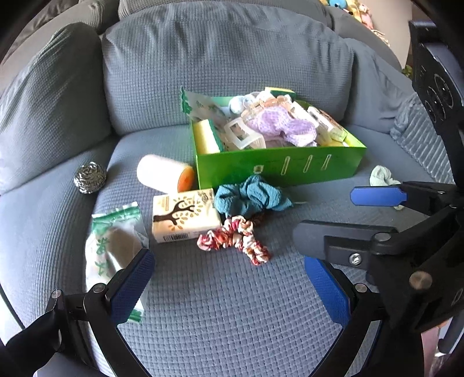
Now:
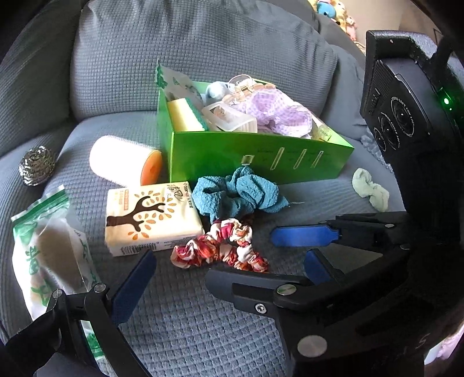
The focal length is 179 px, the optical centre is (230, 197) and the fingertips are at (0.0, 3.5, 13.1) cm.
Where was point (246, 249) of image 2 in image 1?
[249, 238]
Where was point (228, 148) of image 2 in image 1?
[242, 161]
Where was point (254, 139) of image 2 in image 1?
[262, 153]
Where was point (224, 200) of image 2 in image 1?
[236, 202]
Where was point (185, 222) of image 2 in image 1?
[208, 219]
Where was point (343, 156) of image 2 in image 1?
[355, 156]
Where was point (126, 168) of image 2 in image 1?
[166, 179]
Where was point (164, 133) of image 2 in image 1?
[193, 151]
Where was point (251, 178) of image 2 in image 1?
[258, 185]
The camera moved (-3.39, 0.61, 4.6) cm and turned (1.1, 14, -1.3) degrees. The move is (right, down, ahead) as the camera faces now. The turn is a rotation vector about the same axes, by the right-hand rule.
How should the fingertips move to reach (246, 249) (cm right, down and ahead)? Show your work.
Same point in image 1: (249, 238)
Lens distortion: small
With the camera's turn undone = (249, 238) rotated by (-1.1, -14, 1.3) degrees = (204, 242)
Parallax in x = 204 - 246 = -42 px
Pixels from centre = 204 - 230 = -26 px
Depth = (focal length * move right - pixels from centre * move ahead) / parallax = (179 * (-3.39) - (-26) * 4.6) / (-42) = (-606.81 - (-119.6)) / (-42) = -487.21 / (-42) = 11.6 cm
Right of the camera = (x - centre x) * depth / focal length = (246 - 230) * 11.6 / 179 = 1.0 cm
Down from the camera = (y - centre y) * depth / focal length = (249 - 197) * 11.6 / 179 = 3.4 cm
Offset = (right, down, depth) - fingertips = (1.0, 3.4, 11.6) - (0.0, 3.5, 13.1) = (1.0, -0.1, -1.5) cm
Would closing now pinch that exact spot? yes
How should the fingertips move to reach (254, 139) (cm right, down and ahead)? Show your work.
Same point in image 1: (262, 153)
Lens distortion: small
With the camera's turn undone = (262, 153) rotated by (-1.1, -14, 1.3) degrees = (219, 157)
Parallax in x = 219 - 254 = -35 px
Pixels from centre = 219 - 230 = -11 px
Depth = (focal length * move right - pixels from centre * move ahead) / parallax = (179 * (-3.39) - (-11) * 4.6) / (-35) = (-606.81 - (-50.6)) / (-35) = -556.21 / (-35) = 15.9 cm
Right of the camera: about 2.2 cm
Down from the camera: about -5.4 cm
Offset = (right, down, depth) - fingertips = (2.2, -5.4, 15.9) - (0.0, 3.5, 13.1) = (2.2, -8.9, 2.8) cm
Would closing now pinch that exact spot? no
